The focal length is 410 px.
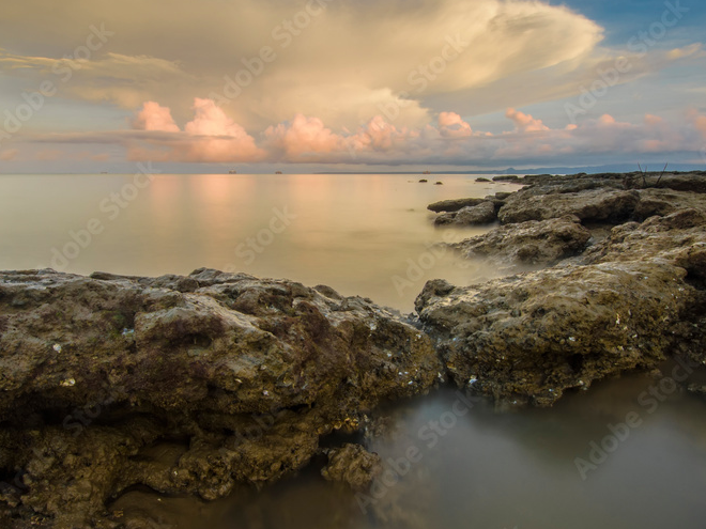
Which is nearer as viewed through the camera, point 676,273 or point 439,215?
point 676,273

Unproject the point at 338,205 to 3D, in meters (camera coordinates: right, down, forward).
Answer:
(-1.23, -4.51, 31.93)

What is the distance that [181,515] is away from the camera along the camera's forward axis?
10.8 ft

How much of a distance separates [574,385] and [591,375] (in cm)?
28

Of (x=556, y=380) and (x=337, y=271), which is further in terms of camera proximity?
(x=337, y=271)

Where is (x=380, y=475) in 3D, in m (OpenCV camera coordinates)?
(0.24, 1.97, 3.89)

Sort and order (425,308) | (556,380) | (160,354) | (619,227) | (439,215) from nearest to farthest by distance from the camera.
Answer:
(160,354), (556,380), (425,308), (619,227), (439,215)

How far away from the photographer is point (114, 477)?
341 centimetres

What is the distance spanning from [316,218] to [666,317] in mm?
19372

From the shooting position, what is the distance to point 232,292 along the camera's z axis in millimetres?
4489

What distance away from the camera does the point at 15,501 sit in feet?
9.73

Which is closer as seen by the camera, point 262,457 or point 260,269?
point 262,457

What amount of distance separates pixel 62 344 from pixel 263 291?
6.03 feet

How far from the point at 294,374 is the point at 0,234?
1726 centimetres

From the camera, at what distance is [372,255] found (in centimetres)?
1384

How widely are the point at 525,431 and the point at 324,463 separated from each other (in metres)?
2.20

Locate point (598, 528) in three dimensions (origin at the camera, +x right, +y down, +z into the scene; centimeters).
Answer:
(196, 213, 344)

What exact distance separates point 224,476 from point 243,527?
1.58 feet

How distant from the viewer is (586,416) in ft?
15.5

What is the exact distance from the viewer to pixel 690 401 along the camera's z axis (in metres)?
4.97

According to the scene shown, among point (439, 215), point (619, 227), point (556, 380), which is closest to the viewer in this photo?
point (556, 380)

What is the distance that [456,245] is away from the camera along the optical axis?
15.9 metres

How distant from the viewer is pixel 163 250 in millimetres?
13543
